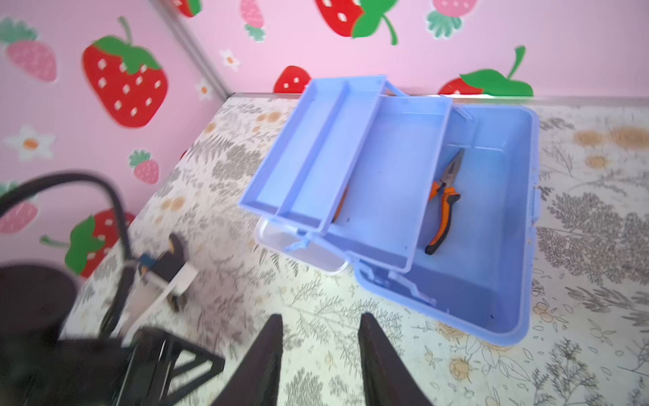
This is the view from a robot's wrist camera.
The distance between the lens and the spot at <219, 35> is 0.590 m.
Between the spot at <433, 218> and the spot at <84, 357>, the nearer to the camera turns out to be the spot at <84, 357>.
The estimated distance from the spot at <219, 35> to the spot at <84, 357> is 0.660 m.
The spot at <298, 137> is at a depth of 0.337 m.
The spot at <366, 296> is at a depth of 0.305 m.
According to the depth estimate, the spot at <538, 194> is 0.236 m from the camera.
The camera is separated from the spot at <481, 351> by 0.243 m.
